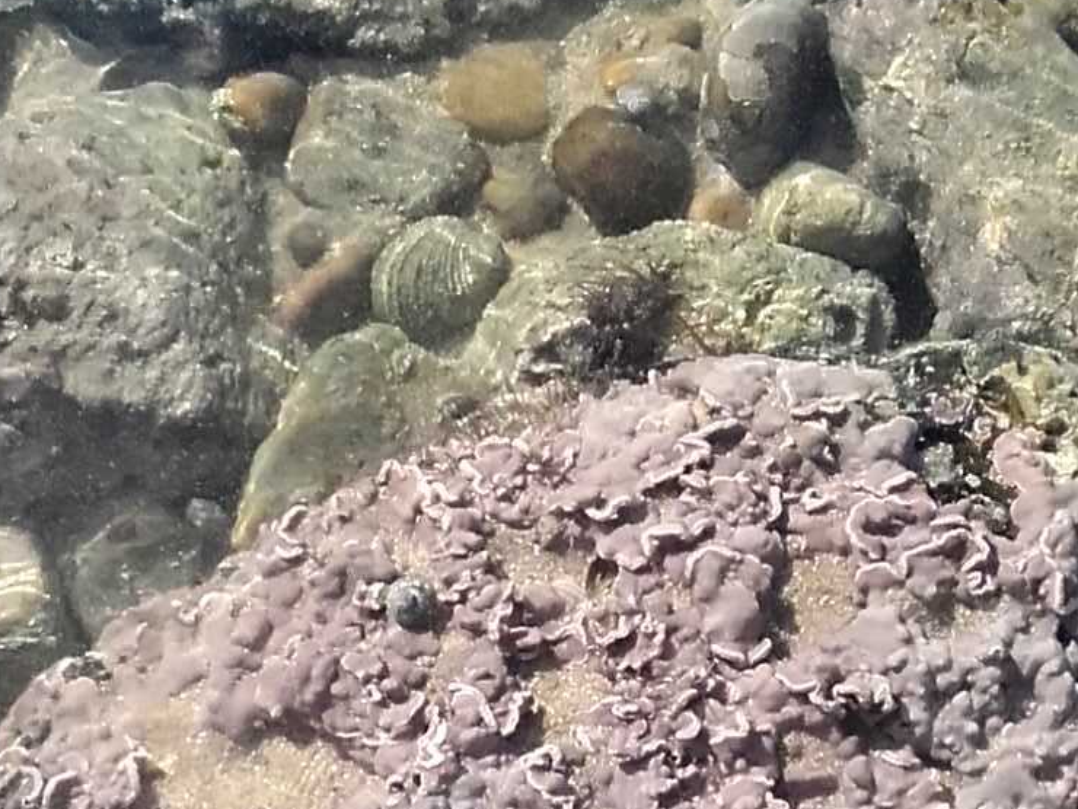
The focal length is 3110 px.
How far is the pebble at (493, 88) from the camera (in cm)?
124.0
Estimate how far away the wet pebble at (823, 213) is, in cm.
110.7
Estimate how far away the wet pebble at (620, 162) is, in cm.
113.1
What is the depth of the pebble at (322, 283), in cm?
111.1
